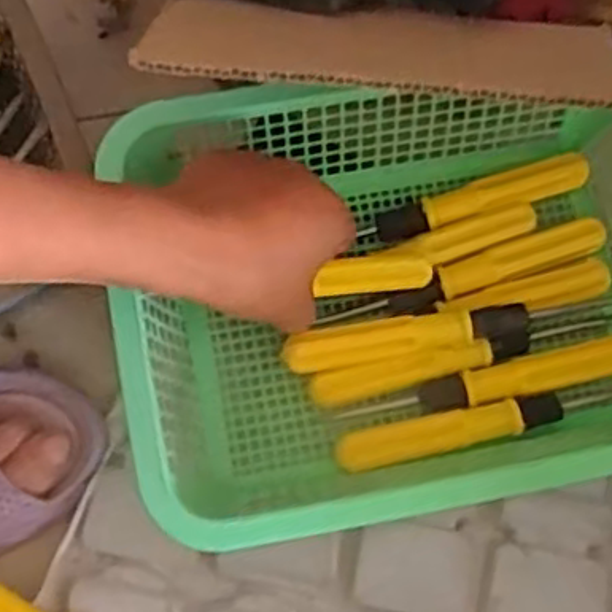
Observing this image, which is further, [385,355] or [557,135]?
[557,135]

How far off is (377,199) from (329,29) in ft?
0.386

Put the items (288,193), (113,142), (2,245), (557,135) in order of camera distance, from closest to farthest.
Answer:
(2,245), (288,193), (113,142), (557,135)

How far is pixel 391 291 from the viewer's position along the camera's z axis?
49.4cm

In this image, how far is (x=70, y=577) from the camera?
0.481 meters

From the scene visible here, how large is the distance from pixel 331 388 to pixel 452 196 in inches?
4.98

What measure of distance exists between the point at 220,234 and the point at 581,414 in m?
0.224

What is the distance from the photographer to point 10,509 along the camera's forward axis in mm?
470

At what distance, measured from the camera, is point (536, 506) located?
480 mm

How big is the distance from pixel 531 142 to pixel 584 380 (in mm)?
140

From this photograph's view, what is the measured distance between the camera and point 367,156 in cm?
51.6

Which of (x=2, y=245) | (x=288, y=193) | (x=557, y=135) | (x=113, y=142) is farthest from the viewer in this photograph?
(x=557, y=135)

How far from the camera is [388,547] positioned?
1.576 feet

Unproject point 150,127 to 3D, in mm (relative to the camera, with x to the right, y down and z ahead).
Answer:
(-76, -87, 463)

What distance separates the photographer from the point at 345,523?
0.407m

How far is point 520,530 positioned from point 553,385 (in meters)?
0.077

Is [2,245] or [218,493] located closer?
[2,245]

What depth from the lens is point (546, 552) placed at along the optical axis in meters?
0.472

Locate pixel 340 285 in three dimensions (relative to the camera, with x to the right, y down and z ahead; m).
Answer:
(0.018, -0.010, 0.470)

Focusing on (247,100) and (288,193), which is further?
(247,100)

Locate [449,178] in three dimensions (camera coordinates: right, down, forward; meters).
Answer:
(0.082, -0.072, 0.530)

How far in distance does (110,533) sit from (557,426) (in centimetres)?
23.5

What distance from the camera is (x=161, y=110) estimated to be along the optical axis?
1.516 ft
